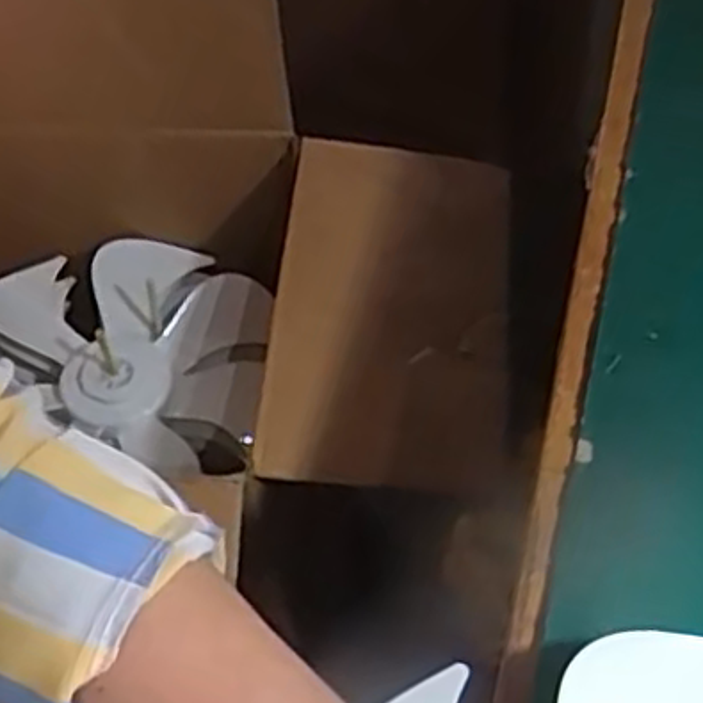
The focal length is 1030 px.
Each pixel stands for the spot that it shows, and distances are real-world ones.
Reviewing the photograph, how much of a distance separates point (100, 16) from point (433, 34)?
57.9cm

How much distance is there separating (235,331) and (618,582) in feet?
1.720

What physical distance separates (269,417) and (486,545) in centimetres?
41.1

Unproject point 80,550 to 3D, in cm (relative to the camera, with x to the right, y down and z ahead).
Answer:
(-7.7, 5.8, 30.6)

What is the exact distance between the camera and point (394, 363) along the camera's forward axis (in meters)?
0.687

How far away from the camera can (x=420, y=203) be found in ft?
2.489

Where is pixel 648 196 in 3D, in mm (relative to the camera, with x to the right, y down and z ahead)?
(147, -77, 506)

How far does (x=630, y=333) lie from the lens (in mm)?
457

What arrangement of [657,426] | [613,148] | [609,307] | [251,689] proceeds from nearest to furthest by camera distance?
1. [251,689]
2. [657,426]
3. [609,307]
4. [613,148]

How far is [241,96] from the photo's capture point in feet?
2.592

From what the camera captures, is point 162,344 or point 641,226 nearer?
point 641,226

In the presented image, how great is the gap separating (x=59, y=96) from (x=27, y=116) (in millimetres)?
31

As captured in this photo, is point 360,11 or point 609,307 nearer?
point 609,307

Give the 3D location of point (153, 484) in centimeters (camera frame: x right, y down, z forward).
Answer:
(-6.2, 4.2, 33.3)

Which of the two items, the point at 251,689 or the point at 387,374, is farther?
the point at 387,374

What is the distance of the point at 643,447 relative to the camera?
16.52 inches

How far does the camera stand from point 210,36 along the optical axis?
2.499 feet

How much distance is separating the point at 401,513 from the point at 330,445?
441 millimetres

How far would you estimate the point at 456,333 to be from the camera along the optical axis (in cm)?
69.9

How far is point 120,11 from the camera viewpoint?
2.496 ft

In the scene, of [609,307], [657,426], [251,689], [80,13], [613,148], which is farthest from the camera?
[80,13]

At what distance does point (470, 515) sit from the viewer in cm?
101.8

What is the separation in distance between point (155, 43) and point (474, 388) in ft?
1.118
